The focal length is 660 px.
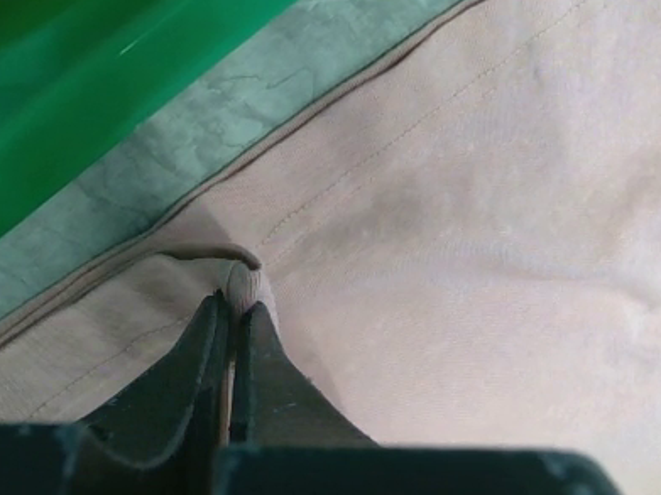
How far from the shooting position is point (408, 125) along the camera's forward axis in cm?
18.3

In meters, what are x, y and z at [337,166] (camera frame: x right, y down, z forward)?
(0.002, -0.022, 0.178)

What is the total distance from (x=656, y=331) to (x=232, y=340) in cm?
24.9

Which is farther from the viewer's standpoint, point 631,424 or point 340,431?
point 631,424

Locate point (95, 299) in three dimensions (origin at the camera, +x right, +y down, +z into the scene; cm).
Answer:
(-5.8, 1.3, 15.9)

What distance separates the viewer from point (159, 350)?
0.574 ft

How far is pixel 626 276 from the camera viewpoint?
26.7 centimetres

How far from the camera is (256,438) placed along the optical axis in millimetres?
76

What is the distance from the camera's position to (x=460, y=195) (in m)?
0.20

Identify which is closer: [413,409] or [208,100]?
[208,100]

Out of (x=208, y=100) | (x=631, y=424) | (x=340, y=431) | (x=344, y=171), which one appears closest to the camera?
(x=340, y=431)

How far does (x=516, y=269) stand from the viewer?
234mm

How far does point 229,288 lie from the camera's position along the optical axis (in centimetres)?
17.3

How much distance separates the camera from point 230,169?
0.16 m

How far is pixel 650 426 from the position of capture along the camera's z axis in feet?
1.13

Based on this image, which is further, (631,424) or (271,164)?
(631,424)

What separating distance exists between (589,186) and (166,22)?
0.19 meters

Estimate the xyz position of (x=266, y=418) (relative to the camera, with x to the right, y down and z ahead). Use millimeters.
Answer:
(-8, 21, 82)

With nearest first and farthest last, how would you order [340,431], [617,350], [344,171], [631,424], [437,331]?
1. [340,431]
2. [344,171]
3. [437,331]
4. [617,350]
5. [631,424]

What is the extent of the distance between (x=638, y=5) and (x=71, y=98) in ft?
0.62

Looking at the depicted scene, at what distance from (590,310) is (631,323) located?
0.03m

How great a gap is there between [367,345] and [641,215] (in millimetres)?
115

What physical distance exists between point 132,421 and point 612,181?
8.17 inches
